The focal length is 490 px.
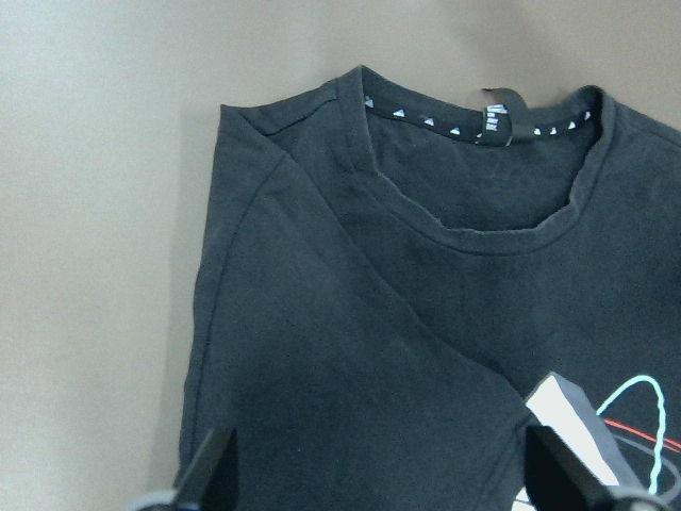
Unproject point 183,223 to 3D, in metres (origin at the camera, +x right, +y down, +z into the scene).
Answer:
(-0.089, -0.020, 0.280)

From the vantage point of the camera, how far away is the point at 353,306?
0.940ft

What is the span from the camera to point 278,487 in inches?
10.09

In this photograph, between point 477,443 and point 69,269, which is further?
point 477,443

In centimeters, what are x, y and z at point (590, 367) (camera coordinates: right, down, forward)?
(16.2, 7.1, 32.3)

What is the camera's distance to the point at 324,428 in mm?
268

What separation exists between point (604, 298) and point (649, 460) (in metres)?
0.106

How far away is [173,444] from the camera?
0.239 metres

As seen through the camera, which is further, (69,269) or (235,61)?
(235,61)

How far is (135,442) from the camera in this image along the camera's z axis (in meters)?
0.234

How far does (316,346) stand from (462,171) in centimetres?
15.6

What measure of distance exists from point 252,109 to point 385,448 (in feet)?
0.692

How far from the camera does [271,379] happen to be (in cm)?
26.5

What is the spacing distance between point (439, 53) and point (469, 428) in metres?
0.273

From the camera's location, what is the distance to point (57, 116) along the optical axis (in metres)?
0.280

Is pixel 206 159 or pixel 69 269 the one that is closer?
pixel 69 269

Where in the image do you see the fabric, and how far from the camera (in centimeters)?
(351, 351), 27.8 centimeters

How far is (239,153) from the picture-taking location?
0.298m
